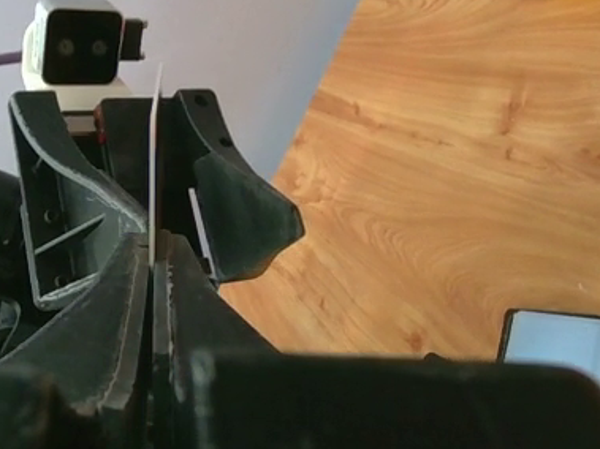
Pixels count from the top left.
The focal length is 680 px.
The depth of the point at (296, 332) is 0.630 m.
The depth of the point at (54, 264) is 0.277 m.
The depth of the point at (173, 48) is 0.764 m.
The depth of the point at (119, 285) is 0.107 m.
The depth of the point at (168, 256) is 0.131 m.
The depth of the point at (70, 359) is 0.077 m.
